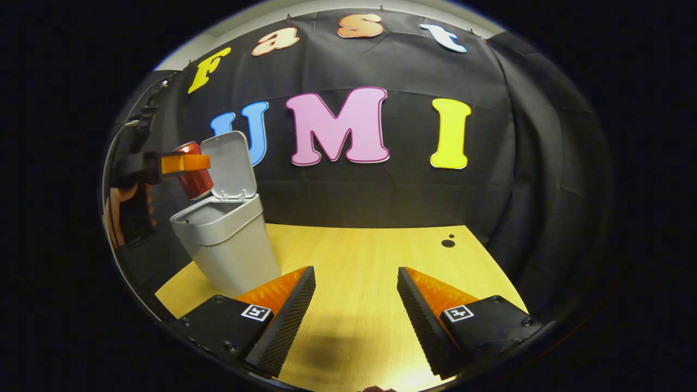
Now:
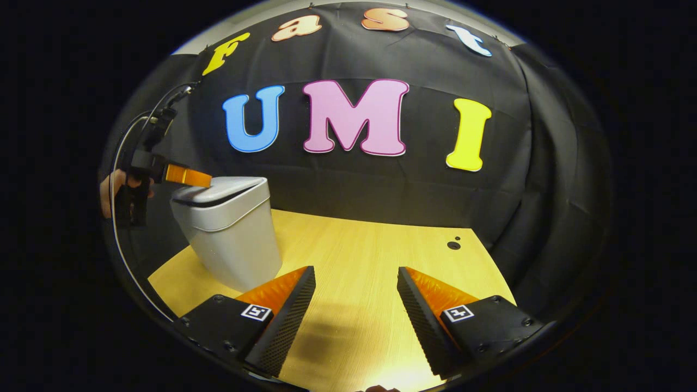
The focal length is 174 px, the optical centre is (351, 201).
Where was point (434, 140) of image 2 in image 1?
[416, 143]
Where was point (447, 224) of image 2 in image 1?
[439, 223]
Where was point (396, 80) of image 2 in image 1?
[374, 88]
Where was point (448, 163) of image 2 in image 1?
[433, 163]
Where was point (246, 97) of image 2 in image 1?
[232, 114]
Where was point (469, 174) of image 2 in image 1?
[455, 172]
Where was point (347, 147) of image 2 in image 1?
[333, 157]
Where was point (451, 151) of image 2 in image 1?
[434, 151]
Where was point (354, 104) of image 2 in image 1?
[335, 115]
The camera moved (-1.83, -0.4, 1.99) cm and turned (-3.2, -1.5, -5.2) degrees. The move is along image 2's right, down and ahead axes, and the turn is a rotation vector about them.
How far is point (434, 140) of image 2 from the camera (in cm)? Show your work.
Same point in image 1: (416, 143)
Lens distortion: too large to triangulate
Depth by eye ≈ 53.5 cm
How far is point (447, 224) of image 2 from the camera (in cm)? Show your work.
Same point in image 1: (439, 223)
Lens distortion: too large to triangulate
Depth by eye ≈ 71.8 cm
